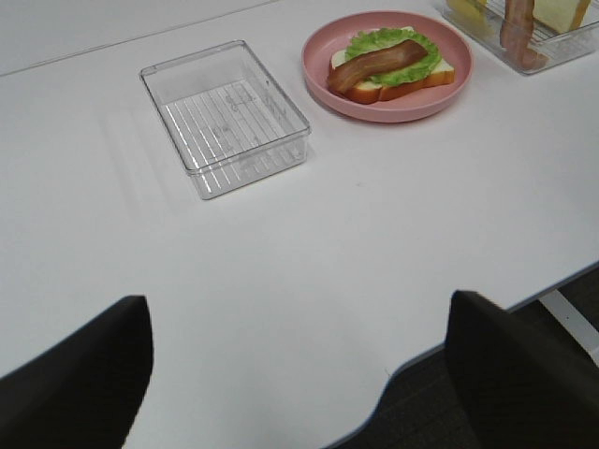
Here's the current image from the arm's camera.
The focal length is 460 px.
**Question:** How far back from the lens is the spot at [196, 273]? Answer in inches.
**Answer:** 16.5 in.

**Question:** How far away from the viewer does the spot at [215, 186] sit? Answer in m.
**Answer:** 0.464 m.

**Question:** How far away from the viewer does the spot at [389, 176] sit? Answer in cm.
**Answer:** 48.6 cm.

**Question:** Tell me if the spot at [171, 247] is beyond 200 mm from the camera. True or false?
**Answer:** True.

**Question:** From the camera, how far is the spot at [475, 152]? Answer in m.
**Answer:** 0.503 m.

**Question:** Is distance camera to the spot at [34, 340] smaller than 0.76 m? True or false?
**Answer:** True.

